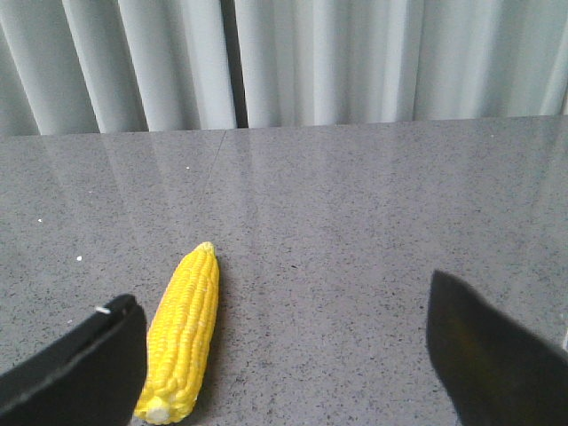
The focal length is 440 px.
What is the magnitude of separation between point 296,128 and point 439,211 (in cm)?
30.8

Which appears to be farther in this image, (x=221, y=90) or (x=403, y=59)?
(x=221, y=90)

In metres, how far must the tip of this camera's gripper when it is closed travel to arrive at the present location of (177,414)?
0.222

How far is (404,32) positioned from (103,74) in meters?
0.484

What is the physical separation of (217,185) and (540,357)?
1.743 ft

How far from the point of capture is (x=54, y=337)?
0.379 metres

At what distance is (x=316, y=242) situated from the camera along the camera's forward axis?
0.472 m

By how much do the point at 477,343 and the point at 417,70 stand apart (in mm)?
686

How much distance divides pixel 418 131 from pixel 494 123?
124 mm

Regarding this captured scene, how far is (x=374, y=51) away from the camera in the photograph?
68.9cm

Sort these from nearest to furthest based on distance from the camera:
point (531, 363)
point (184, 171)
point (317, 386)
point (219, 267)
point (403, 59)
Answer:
point (531, 363) < point (317, 386) < point (219, 267) < point (184, 171) < point (403, 59)

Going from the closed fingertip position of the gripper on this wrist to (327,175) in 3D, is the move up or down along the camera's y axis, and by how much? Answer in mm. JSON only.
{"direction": "up", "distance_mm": 69}

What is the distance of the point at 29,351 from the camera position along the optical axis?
368 millimetres

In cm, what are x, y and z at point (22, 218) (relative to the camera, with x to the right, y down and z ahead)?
(-32.0, 2.0, 54.6)

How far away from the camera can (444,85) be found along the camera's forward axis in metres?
0.718

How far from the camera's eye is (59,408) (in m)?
0.075

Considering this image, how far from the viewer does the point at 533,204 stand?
508mm

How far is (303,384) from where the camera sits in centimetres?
32.9

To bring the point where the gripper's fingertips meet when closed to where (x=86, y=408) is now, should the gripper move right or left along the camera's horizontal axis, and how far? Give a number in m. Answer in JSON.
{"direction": "left", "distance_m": 0.041}

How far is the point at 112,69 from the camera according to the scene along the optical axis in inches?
28.70

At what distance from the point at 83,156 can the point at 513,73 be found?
27.32 inches

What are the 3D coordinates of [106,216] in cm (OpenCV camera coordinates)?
(-21.4, 1.7, 54.0)

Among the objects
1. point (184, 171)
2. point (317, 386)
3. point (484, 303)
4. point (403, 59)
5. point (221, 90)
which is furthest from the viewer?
point (221, 90)

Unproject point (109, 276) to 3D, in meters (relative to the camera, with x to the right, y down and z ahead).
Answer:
(-0.173, 0.074, 0.444)

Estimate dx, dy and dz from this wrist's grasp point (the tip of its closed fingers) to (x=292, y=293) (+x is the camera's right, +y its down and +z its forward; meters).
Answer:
(0.008, 0.053, 0.293)

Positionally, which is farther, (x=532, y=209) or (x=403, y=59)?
(x=403, y=59)

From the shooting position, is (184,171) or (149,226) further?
(184,171)
